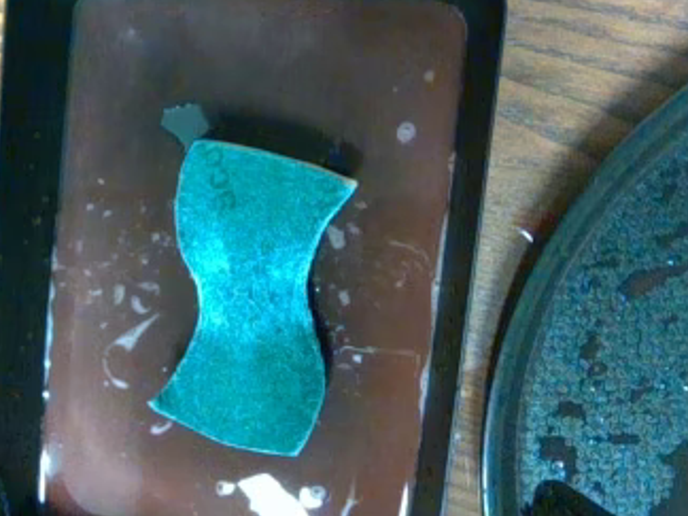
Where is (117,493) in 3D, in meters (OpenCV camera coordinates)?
(-0.104, 0.108, 0.304)

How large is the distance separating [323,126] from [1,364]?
16.8 cm

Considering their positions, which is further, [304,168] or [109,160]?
[109,160]

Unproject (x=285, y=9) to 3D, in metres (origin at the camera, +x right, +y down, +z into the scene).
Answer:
(-0.025, -0.104, 0.290)

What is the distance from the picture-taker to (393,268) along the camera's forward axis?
0.963ft

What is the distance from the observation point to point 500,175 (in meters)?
0.29

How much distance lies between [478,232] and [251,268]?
0.09 metres

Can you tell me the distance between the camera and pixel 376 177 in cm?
29.2

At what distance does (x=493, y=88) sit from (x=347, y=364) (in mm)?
125

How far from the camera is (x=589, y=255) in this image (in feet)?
0.94

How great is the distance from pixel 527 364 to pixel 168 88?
19.0cm

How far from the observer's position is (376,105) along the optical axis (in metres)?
0.29

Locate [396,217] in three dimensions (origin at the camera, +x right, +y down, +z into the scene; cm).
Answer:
(2.1, -1.7, 29.2)

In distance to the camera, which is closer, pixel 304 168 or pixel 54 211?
pixel 304 168

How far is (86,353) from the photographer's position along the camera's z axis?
0.30 metres

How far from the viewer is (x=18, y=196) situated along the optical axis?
0.27 meters

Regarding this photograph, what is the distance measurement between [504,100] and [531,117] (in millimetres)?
13

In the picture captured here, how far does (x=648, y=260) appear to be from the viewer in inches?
11.28

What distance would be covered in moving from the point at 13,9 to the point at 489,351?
236mm

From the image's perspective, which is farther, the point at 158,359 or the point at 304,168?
the point at 158,359

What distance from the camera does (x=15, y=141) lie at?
0.27 meters
